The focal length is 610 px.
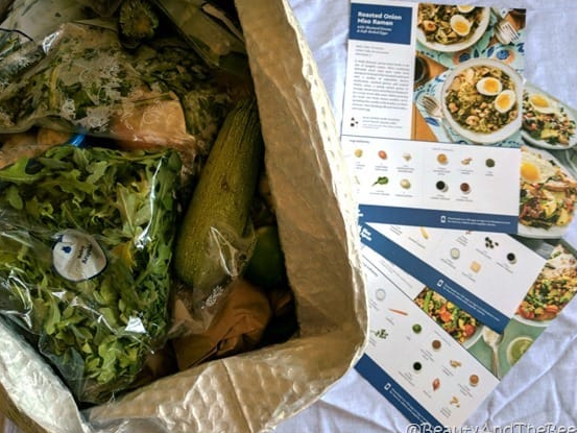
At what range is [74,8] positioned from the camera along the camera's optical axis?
64 centimetres

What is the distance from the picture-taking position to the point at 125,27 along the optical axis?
63 centimetres

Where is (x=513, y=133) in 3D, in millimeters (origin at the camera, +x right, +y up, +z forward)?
(277, 103, 748)

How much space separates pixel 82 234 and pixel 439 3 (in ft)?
1.73

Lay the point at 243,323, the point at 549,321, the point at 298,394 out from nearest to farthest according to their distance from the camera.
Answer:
the point at 298,394 < the point at 243,323 < the point at 549,321

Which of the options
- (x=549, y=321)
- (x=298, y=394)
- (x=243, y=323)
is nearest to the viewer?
(x=298, y=394)

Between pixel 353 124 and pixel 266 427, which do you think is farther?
pixel 353 124

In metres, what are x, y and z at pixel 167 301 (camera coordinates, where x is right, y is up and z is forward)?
(-0.12, -0.08, 0.58)

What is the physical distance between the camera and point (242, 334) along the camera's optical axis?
0.60 m

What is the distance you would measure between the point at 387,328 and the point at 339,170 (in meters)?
0.27

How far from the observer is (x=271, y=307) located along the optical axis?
24.7 inches

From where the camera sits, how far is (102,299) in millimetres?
531

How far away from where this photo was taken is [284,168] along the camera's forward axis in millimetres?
535

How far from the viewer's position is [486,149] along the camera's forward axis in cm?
75

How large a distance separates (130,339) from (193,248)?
0.32 ft

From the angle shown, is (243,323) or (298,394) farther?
(243,323)

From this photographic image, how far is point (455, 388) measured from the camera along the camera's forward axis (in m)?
0.71

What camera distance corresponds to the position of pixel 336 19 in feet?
2.52

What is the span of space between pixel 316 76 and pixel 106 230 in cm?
22

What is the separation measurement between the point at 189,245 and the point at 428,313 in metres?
0.32

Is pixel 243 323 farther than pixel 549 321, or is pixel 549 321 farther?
pixel 549 321

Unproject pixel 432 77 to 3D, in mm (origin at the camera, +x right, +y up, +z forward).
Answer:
(180, 174, 760)

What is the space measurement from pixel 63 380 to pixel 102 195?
17 centimetres
